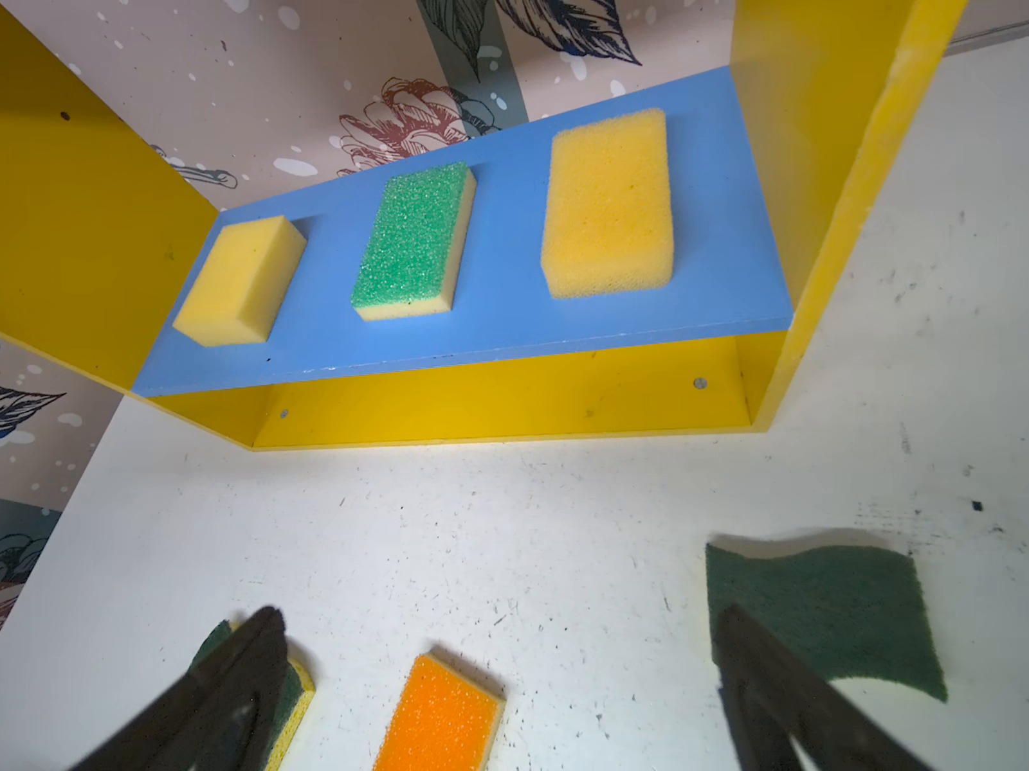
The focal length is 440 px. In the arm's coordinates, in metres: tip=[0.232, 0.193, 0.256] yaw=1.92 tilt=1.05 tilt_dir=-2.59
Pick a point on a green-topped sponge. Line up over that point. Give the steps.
Green-topped sponge: at (410, 266)
Where the gripper would land: (616, 646)
Error right in the picture ≈ -0.086 m
Error up in the picture ≈ 0.202 m
Picture right, in the arm's axes = (cos(yaw), sin(yaw)) = (cos(1.92), sin(1.92)) = (-0.342, 0.940)
Picture up, in the arm's axes = (-sin(yaw), cos(yaw)) = (-0.940, -0.342)
Move = error right * picture right + error up * picture up = -0.086 * (-0.342, 0.940) + 0.202 * (-0.940, -0.342) = (-0.160, -0.150) m
New position = tip + move = (0.232, 0.193) + (-0.160, -0.150) = (0.072, 0.043) m
Distance to move = sqrt((-0.160)^2 + (-0.150)^2) = 0.219 m
Lined up before the move (within 0.02 m)? 0.219 >= 0.02, so no
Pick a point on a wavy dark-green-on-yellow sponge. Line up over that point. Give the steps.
Wavy dark-green-on-yellow sponge: at (835, 601)
Where the gripper would land: (616, 646)
Error right in the picture ≈ 0.129 m
Error up in the picture ≈ 0.018 m
Picture right, in the arm's axes = (cos(yaw), sin(yaw)) = (cos(1.92), sin(1.92)) = (-0.342, 0.940)
Picture up, in the arm's axes = (-sin(yaw), cos(yaw)) = (-0.940, -0.342)
Move = error right * picture right + error up * picture up = 0.129 * (-0.342, 0.940) + 0.018 * (-0.940, -0.342) = (-0.061, 0.115) m
New position = tip + move = (0.232, 0.193) + (-0.061, 0.115) = (0.171, 0.308) m
Distance to move = sqrt((-0.061)^2 + 0.115^2) = 0.130 m
Lined up before the move (within 0.02 m)? 0.130 >= 0.02, so no
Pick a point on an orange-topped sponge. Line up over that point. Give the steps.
Orange-topped sponge: at (445, 721)
Where the gripper would land: (616, 646)
Error right in the picture ≈ -0.117 m
Error up in the picture ≈ -0.040 m
Picture right, in the arm's axes = (cos(yaw), sin(yaw)) = (cos(1.92), sin(1.92)) = (-0.342, 0.940)
Picture up, in the arm's axes = (-sin(yaw), cos(yaw)) = (-0.940, -0.342)
Move = error right * picture right + error up * picture up = -0.117 * (-0.342, 0.940) + (-0.040) * (-0.940, -0.342) = (0.078, -0.096) m
New position = tip + move = (0.232, 0.193) + (0.078, -0.096) = (0.310, 0.097) m
Distance to move = sqrt(0.078^2 + (-0.096)^2) = 0.124 m
Lined up before the move (within 0.02 m)? 0.124 >= 0.02, so no
